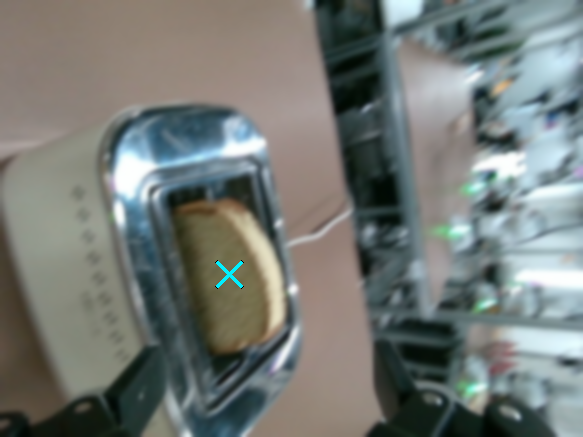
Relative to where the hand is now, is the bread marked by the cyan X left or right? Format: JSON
{"value": "left"}

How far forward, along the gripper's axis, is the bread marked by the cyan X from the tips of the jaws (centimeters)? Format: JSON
{"value_cm": 6.9}

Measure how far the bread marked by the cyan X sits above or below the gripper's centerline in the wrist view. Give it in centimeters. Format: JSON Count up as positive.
{"up_cm": 1.6}

